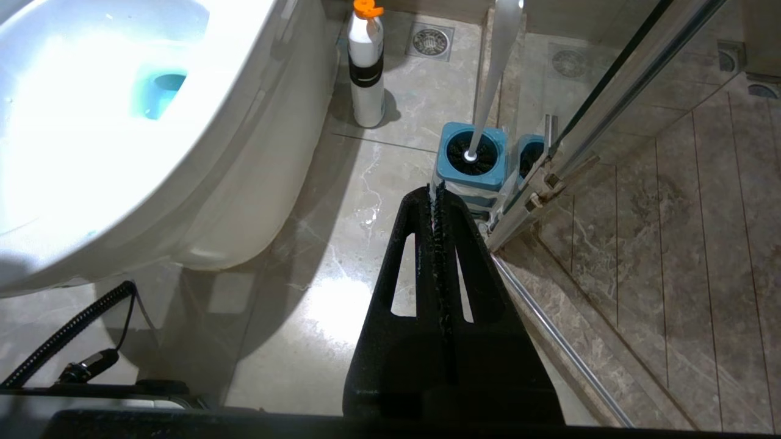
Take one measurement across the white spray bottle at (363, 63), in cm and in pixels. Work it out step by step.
Actual size ≈ 5.6 cm
Edges: (349, 63), (382, 63)
Size in pixels = 382 - 349 = 33 px
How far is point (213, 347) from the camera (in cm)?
66.6
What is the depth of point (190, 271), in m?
0.71
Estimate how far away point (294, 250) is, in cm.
72.2
